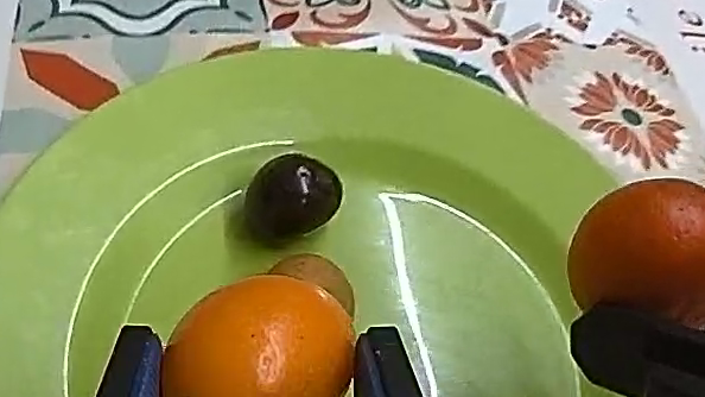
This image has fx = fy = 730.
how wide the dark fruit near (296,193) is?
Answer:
About 0.030m.
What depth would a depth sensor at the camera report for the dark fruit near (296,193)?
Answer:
I'd estimate 0.206m.
